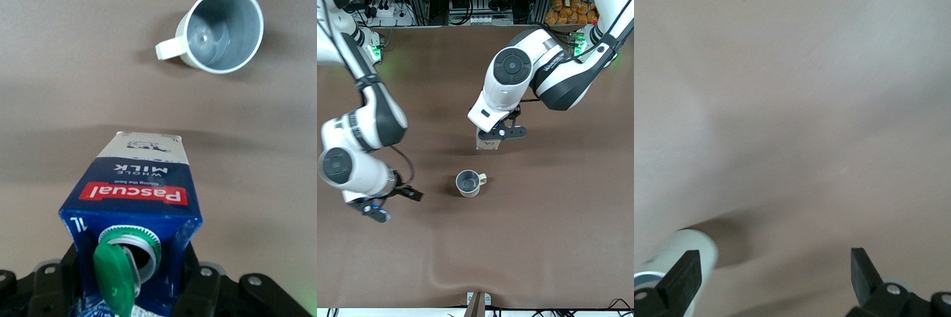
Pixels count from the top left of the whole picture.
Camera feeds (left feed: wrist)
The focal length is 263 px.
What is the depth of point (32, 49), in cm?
35.2
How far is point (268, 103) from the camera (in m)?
0.39
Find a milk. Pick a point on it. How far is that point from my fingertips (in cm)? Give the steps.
Where the fingertips would meet: pixel (133, 256), depth ≈ 16.4 cm
Milk: pixel (135, 196), depth ≈ 13.8 cm
Forward = object depth - fingertip depth = 13.8 - 16.4 = -2.6 cm
Right of the fingertips ≈ 0.3 cm
Down from the fingertips ≈ -4.2 cm
Straight-line distance = √(forward² + right² + down²) = √((-2.6)² + 0.3² + (-4.2)²) = 4.9 cm
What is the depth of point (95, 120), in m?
0.39
